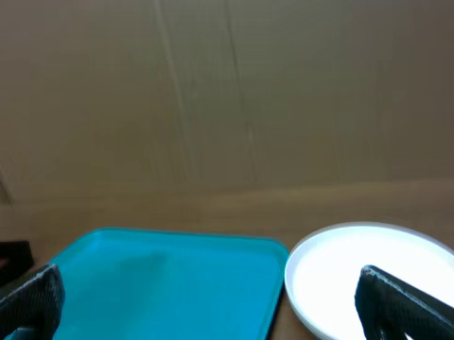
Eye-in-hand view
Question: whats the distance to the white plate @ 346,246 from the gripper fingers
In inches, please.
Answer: 13.7

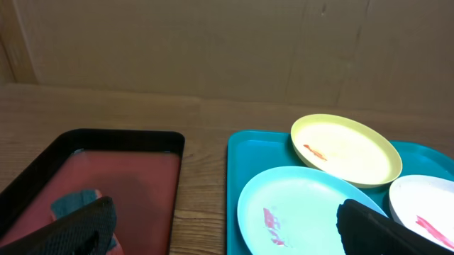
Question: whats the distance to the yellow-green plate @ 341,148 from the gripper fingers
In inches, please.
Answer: 15.6

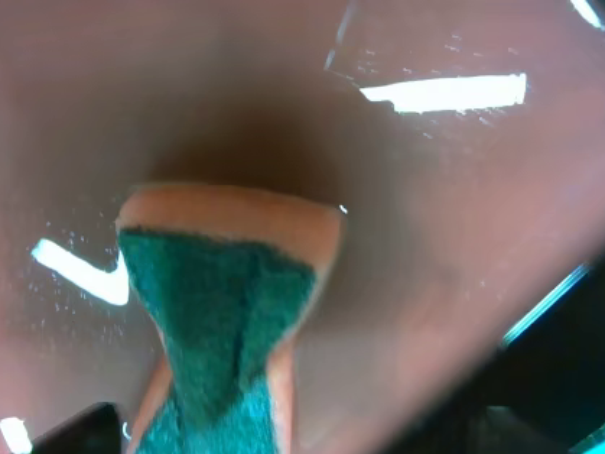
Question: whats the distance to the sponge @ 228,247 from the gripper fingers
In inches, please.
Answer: 1.5

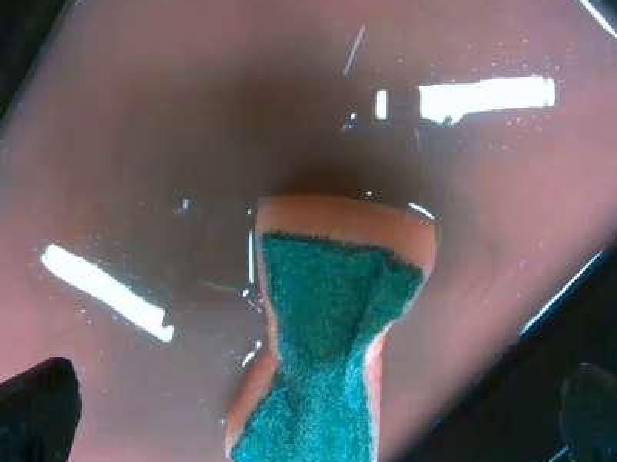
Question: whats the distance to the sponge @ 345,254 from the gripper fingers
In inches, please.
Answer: 1.7

